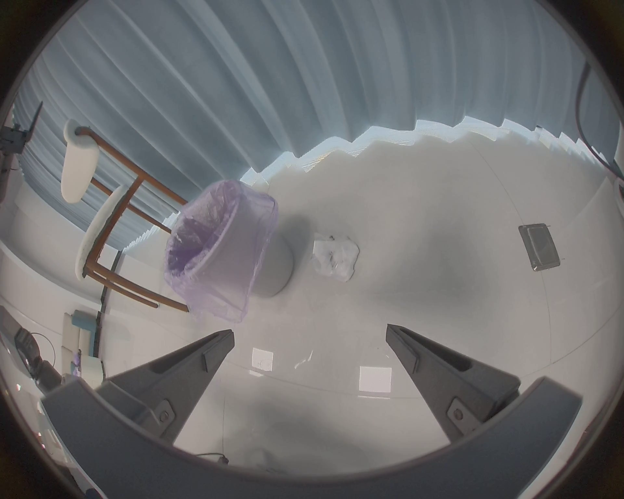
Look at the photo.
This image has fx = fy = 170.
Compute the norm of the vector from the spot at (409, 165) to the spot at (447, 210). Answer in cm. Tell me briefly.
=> Approximately 19.9 cm.
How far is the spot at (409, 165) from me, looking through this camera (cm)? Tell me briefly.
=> Roughly 44.6 cm from the viewpoint.
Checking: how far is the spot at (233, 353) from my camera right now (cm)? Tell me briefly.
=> That's 39.9 cm.
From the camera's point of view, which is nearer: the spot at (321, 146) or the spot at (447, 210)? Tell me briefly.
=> Should be the spot at (447, 210).
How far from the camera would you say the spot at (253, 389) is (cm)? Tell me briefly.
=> Roughly 32.9 cm from the viewpoint.
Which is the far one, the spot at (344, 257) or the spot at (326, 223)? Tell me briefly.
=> The spot at (326, 223), by depth.
